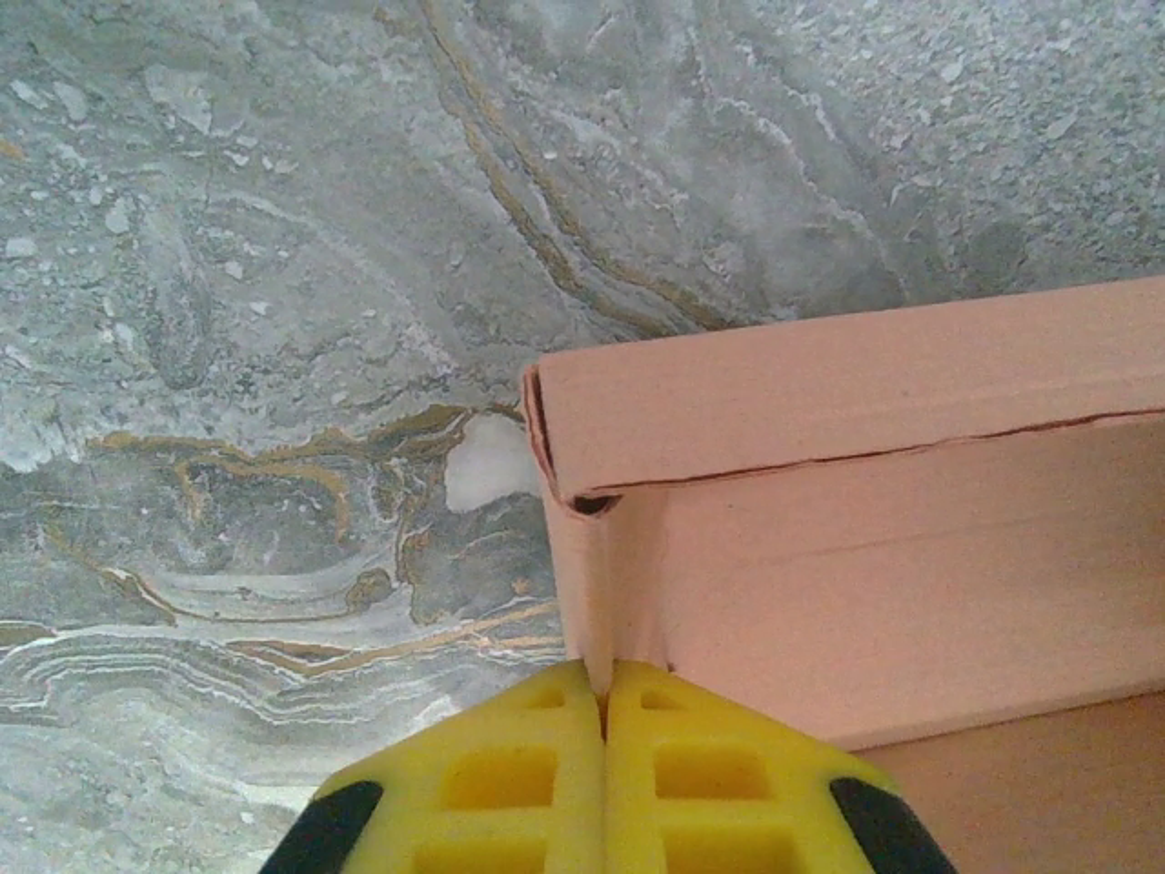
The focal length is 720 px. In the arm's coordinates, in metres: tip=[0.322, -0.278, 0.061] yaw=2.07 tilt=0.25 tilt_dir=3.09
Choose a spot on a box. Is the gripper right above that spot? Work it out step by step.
Box: at (880, 527)
Where the gripper would land: (570, 570)
Offset right in the image: about 0.059 m
Offset up in the image: about 0.008 m
Image right, in the arm's axes = (cos(yaw), sin(yaw)) = (cos(2.07), sin(2.07)) = (-0.479, 0.878)
Image up, in the arm's axes = (-sin(yaw), cos(yaw)) = (-0.878, -0.479)
Move = offset right * image right + offset up * image up = 0.059 * (-0.479, 0.878) + 0.008 * (-0.878, -0.479) = (-0.035, 0.048) m
Goal = tip + move = (0.322, -0.278) + (-0.035, 0.048) = (0.287, -0.230) m
Length of the move = sqrt((-0.035)^2 + 0.048^2) = 0.059 m
Lined up (within 0.02 m)? 0.059 >= 0.02, so no
